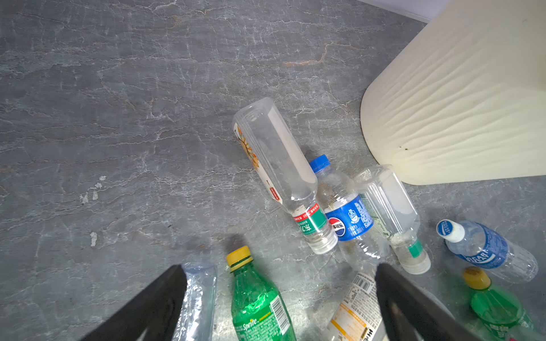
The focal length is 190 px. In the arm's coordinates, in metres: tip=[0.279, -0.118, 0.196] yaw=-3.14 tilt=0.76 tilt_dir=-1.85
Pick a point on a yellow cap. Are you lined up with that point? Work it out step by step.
Yellow cap: at (239, 257)
Going straight down, the gripper lands at: (239, 243)
Error right in the image ≈ -0.002 m
Error up in the image ≈ -0.013 m
Image right, in the arm's axes = (cos(yaw), sin(yaw)) = (cos(-3.14), sin(-3.14)) = (-1.000, -0.002)
Image up, in the arm's axes = (-sin(yaw), cos(yaw)) = (0.002, -1.000)
Move = error right * image right + error up * image up = -0.002 * (-1.000, -0.002) + (-0.013) * (0.002, -1.000) = (0.002, 0.013) m
Goal = tip + move = (0.279, -0.118) + (0.002, 0.013) = (0.281, -0.105) m
Length of the move = sqrt(0.002^2 + 0.013^2) = 0.013 m
Lined up (within 0.02 m)? 0.013 < 0.02, so yes
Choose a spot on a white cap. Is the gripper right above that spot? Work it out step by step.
White cap: at (454, 231)
Going straight down, the gripper lands at: (239, 243)
Error right in the image ≈ 0.338 m
Error up in the image ≈ 0.010 m
Image right, in the arm's axes = (cos(yaw), sin(yaw)) = (cos(-3.14), sin(-3.14)) = (-1.000, -0.002)
Image up, in the arm's axes = (-sin(yaw), cos(yaw)) = (0.002, -1.000)
Move = error right * image right + error up * image up = 0.338 * (-1.000, -0.002) + 0.010 * (0.002, -1.000) = (-0.338, -0.011) m
Goal = tip + move = (0.279, -0.118) + (-0.338, -0.011) = (-0.059, -0.129) m
Length of the move = sqrt((-0.338)^2 + (-0.011)^2) = 0.338 m
Lined up (within 0.02 m)? 0.338 >= 0.02, so no
